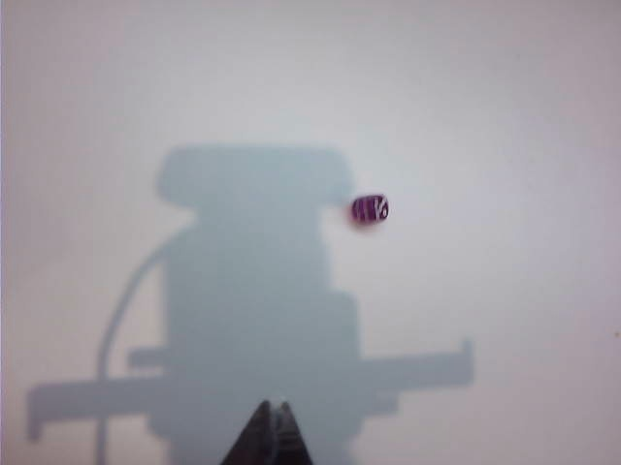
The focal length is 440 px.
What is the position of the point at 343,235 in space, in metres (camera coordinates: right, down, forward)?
(0.013, 0.002, 0.213)

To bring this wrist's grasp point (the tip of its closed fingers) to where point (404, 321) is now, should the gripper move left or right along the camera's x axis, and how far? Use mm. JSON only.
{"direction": "right", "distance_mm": 52}

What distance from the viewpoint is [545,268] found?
23.4cm

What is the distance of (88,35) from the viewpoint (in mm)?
199

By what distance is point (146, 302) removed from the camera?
191 millimetres

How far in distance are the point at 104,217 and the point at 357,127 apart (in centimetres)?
12.5

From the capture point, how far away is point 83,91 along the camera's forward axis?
0.20 meters

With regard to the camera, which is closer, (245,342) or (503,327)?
(245,342)

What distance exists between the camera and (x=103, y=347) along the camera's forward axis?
186 mm

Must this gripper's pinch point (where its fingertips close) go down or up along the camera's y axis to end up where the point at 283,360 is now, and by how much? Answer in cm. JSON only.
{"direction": "down", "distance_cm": 2.2}

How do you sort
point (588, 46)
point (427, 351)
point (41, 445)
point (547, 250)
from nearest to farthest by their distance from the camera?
1. point (41, 445)
2. point (427, 351)
3. point (547, 250)
4. point (588, 46)

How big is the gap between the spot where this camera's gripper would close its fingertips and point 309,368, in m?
0.11

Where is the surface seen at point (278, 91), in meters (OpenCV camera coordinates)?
(-0.018, -0.068, 0.215)

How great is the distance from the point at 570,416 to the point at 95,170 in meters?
0.26

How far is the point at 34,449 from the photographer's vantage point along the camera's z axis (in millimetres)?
176

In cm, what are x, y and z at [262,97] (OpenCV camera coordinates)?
(-2.6, -6.5, 21.3)

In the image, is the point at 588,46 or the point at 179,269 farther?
the point at 588,46

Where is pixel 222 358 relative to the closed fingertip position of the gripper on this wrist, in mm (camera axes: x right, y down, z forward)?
(-32, 19, 99)

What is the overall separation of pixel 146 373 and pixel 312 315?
7.6 centimetres

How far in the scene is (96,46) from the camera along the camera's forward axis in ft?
0.65

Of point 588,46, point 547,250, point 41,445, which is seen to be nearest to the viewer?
point 41,445

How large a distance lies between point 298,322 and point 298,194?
0.06 m

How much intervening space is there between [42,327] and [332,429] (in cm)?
13.1

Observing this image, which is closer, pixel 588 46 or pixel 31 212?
pixel 31 212

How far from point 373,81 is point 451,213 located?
7.9cm

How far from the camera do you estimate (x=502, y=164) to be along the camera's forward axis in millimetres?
236

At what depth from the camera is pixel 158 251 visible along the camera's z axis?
0.638 ft
